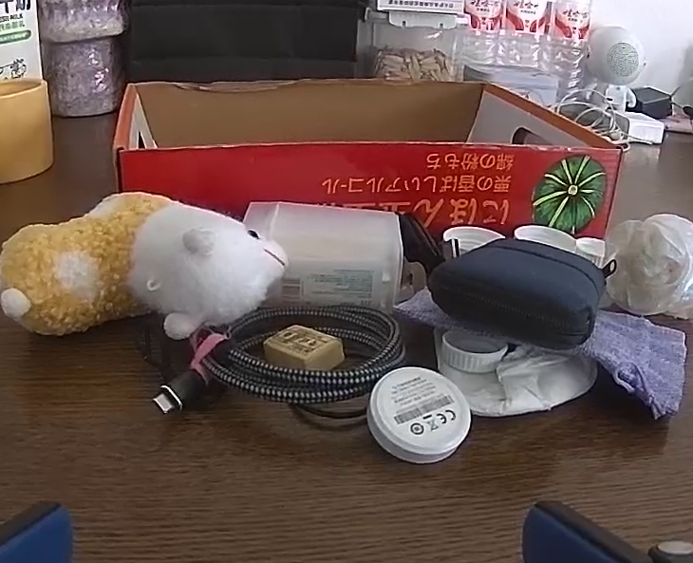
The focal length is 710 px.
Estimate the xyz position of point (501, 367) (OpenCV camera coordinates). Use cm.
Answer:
(6.7, 3.7, 29.9)

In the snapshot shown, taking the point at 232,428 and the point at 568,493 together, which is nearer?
the point at 568,493

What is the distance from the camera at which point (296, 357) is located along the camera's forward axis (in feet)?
0.992

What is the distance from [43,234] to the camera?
1.023 feet

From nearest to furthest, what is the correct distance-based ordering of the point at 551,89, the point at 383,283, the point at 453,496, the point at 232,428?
the point at 453,496 → the point at 232,428 → the point at 383,283 → the point at 551,89

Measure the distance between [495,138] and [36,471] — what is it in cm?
49.5

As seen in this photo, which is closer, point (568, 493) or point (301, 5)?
point (568, 493)

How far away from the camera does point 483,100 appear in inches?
25.17

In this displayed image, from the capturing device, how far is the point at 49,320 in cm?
30.5

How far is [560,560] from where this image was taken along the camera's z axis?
0.113 metres

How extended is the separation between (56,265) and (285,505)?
0.154 metres

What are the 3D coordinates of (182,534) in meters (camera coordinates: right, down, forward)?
(-0.055, 0.085, 0.223)

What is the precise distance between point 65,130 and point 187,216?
479 mm

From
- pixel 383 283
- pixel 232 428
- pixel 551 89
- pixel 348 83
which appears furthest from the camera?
pixel 551 89

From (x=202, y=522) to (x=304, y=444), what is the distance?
5.6 cm

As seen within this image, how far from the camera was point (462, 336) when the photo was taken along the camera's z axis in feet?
1.030

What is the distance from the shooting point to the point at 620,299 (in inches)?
15.02

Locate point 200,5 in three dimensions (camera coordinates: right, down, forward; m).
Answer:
(-0.157, -0.309, 0.735)

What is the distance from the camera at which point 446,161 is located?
422 mm

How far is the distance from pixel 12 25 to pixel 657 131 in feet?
2.462

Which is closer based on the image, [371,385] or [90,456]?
[90,456]

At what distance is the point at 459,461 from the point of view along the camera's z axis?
268mm

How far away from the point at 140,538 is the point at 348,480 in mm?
79
